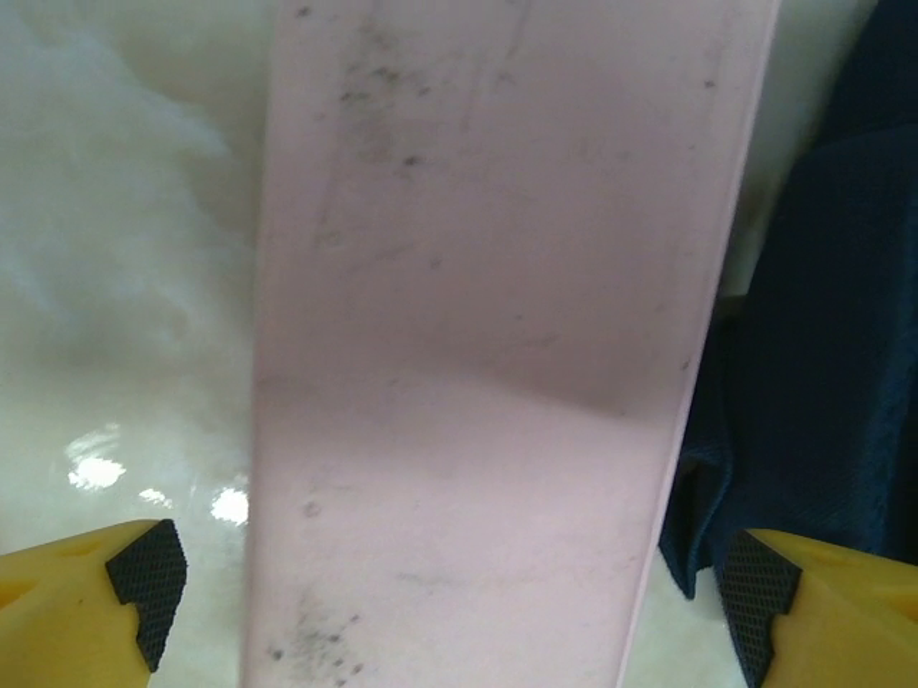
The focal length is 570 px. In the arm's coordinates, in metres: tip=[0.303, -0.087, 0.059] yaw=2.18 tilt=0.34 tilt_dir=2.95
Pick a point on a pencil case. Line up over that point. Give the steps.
Pencil case: at (474, 330)
Where the gripper would land: (407, 451)
Gap right in the picture ≈ 0.007 m
Gap up in the picture ≈ 0.036 m
Picture right, in the arm's axes = (cos(yaw), sin(yaw)) = (cos(2.18), sin(2.18)) = (-0.572, 0.820)
Picture up, in the arm's axes = (-sin(yaw), cos(yaw)) = (-0.820, -0.572)
Move = gap right · picture right + gap up · picture up = 0.007 · (-0.572, 0.820) + 0.036 · (-0.820, -0.572) = (-0.034, -0.015) m
Goal = tip + move = (0.303, -0.087) + (-0.034, -0.015) = (0.269, -0.102) m
Distance to move = √((-0.034)² + (-0.015)²) = 0.037 m
Lined up already (within 0.02 m)? 0.037 ≥ 0.02, so no
